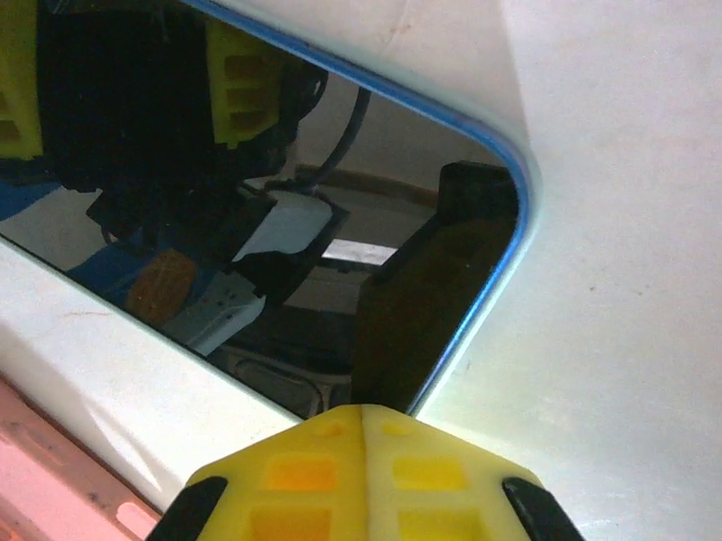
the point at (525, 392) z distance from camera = 9 cm
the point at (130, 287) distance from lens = 11 cm
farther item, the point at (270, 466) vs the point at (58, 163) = The point at (58, 163)
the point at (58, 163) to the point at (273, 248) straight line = 6 cm
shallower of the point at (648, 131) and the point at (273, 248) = The point at (648, 131)
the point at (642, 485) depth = 9 cm
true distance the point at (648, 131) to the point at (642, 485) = 7 cm
